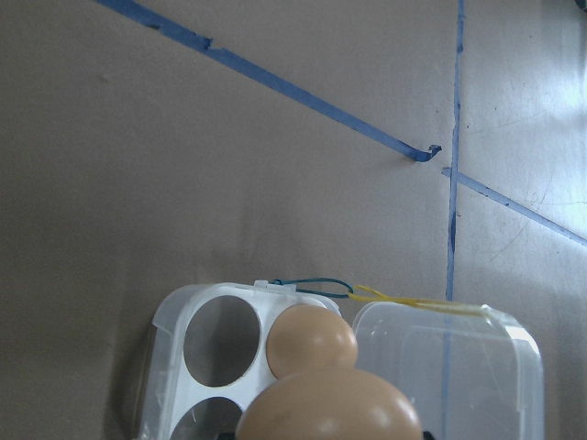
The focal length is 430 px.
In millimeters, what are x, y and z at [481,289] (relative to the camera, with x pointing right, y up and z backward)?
(189, -67, -431)

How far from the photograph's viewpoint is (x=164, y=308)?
0.214 metres

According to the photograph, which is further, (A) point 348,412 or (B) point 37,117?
(B) point 37,117

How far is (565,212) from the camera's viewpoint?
1.970ft

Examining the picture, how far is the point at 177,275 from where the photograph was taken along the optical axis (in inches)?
8.84

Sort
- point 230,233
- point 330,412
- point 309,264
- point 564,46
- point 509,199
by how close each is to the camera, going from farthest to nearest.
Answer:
point 564,46
point 509,199
point 309,264
point 230,233
point 330,412

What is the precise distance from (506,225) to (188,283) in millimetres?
389

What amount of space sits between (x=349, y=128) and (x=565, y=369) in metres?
0.480

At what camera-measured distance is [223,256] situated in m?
0.243

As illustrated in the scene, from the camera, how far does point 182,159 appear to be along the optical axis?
0.758ft

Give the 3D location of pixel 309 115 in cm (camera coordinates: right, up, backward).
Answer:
(1.1, 7.4, -29.4)

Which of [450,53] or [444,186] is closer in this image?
[444,186]

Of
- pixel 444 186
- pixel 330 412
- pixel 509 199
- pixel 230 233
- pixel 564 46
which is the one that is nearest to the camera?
pixel 330 412

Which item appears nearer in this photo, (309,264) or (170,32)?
(170,32)

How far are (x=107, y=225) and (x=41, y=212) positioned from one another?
0.093 feet

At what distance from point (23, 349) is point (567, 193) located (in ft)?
2.206

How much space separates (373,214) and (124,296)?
19.5cm

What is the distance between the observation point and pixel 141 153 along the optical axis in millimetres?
217

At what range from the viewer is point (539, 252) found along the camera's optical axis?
0.533m

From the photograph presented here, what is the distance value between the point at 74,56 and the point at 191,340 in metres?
0.144

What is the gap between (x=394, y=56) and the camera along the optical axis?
14.31 inches

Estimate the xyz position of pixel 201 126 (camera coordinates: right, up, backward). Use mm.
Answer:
(-52, 54, -240)

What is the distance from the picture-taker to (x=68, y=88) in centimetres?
19.7
